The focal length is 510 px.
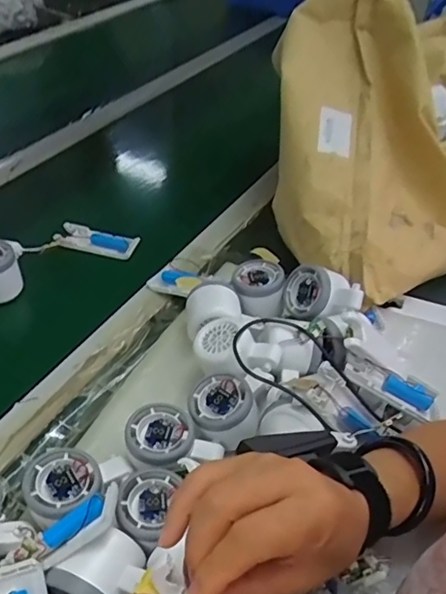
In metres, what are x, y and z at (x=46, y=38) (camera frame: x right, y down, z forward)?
(-0.378, -0.534, 1.230)

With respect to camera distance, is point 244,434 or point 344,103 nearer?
point 244,434

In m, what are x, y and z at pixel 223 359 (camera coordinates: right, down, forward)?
(0.000, 0.060, 0.465)

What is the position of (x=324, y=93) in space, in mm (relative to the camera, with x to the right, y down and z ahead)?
(116, -225, 639)

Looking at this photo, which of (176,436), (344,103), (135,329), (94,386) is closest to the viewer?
(176,436)

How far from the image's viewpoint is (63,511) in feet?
1.176

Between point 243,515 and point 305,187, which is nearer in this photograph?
point 243,515

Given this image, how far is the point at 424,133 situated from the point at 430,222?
102 millimetres

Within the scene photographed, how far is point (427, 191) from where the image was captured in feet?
2.190

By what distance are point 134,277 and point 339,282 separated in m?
0.270

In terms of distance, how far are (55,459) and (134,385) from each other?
132mm

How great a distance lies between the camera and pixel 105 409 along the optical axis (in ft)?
1.602

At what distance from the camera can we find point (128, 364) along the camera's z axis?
53.0 centimetres

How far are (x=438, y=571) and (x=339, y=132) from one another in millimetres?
493

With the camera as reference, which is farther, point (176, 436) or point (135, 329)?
point (135, 329)

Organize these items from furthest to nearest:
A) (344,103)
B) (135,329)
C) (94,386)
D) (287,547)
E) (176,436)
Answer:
(344,103) → (135,329) → (94,386) → (176,436) → (287,547)

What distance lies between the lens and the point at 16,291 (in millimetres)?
605

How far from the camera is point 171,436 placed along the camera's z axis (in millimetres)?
418

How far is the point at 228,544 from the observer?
8.60 inches

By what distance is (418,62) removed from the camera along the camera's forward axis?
640mm

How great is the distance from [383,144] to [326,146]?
2.95 inches

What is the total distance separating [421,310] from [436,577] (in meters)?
0.386

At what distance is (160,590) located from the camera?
0.724ft
